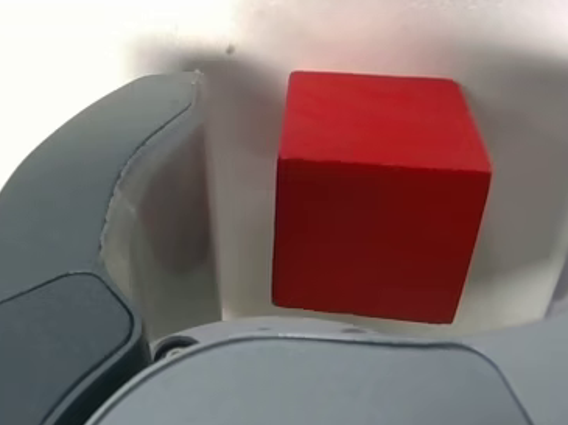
What is the length of the red cube at its widest or tallest, whichever is longer?
Answer: I'd put the red cube at 54 millimetres.
To grasp the red cube, what opening width is needed?
Answer: Roughly 38 millimetres.
please estimate depth for the red cube
Answer: It's 112 millimetres away.
